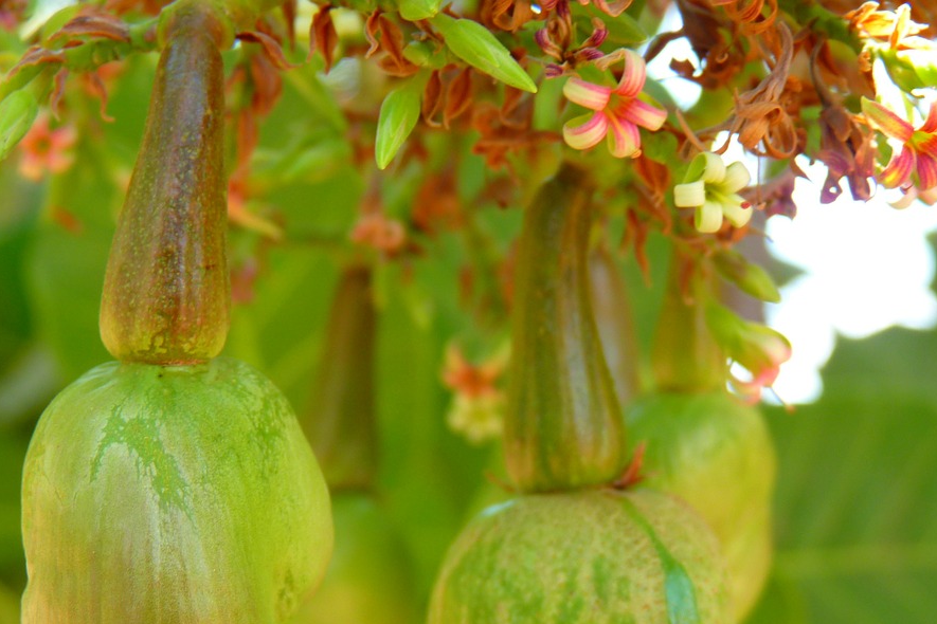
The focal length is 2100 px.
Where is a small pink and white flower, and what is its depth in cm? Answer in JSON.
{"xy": [612, 110], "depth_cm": 16.7}
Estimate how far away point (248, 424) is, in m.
0.16
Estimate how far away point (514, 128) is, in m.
0.19
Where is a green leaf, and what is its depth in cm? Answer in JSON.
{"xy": [902, 543], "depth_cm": 36.5}
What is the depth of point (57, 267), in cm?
33.1
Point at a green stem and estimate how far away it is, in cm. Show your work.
Pixel: (558, 352)
Edges: (561, 168), (563, 488)
Apparent span = √((563 − 561)² + (488 − 168)²) = 320 px
Actual span ≈ 2.9 cm
Distance from the camera = focal length × actual span ÷ apparent span = 2100 × 2.9 ÷ 320 = 19.0 cm
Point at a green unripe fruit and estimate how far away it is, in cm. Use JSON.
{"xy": [178, 598], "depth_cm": 15.6}
